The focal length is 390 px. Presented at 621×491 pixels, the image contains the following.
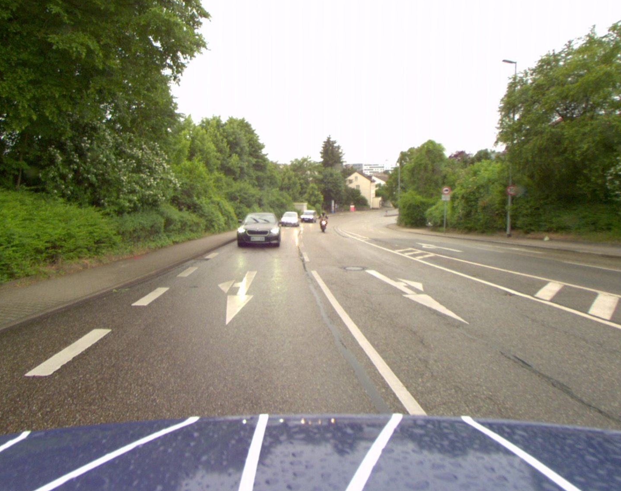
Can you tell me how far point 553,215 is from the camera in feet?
73.1

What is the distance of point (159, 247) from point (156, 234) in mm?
717

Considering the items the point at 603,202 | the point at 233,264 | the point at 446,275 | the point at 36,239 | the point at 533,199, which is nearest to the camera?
the point at 36,239

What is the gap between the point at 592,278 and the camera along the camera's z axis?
11.3 m

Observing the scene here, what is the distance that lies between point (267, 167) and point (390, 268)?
53.8 m

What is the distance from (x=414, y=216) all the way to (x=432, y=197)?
3989mm

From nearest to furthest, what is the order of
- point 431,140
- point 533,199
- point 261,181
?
point 533,199
point 431,140
point 261,181

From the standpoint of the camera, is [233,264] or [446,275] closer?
[446,275]

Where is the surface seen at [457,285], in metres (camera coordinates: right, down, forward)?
(3.26, 0.89, 9.61)

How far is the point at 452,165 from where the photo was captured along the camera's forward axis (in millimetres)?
55681

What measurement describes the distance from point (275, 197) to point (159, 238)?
4422 centimetres

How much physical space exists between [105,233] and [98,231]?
32cm

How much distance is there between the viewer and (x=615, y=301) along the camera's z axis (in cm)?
841

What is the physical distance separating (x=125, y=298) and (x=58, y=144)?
21.3 ft

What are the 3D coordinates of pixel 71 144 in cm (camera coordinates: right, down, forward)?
(-758, -316, 1141)

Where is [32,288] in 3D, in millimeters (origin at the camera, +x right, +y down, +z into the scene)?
(-5878, 905, 7729)

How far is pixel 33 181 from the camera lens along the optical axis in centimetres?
1157

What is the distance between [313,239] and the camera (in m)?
25.4

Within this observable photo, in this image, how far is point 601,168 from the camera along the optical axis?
58.2 feet

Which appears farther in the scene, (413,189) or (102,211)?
(413,189)

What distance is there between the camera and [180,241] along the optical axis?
16.5 metres

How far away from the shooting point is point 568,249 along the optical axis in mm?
19372

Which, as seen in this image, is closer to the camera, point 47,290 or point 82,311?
point 82,311
